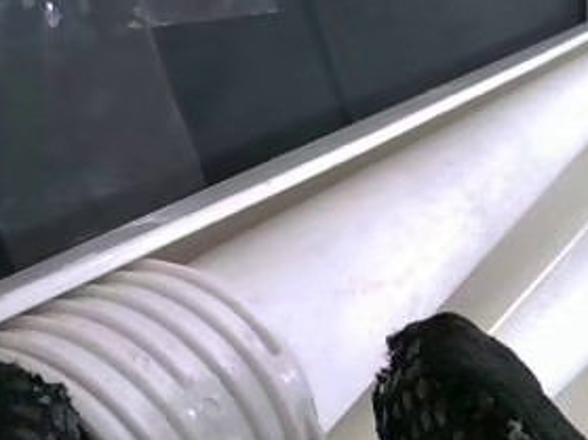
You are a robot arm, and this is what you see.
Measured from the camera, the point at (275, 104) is 7.9 inches away.
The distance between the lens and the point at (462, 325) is 3.8 inches.
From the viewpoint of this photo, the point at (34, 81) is 5.6 inches away.
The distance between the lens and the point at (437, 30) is 11.1 inches.
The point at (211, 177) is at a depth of 6.9 inches.
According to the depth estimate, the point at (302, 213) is 6.5 inches from the camera.
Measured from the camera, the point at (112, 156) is 6.0 inches away.
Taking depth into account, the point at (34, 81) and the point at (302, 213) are 2.2 inches apart.
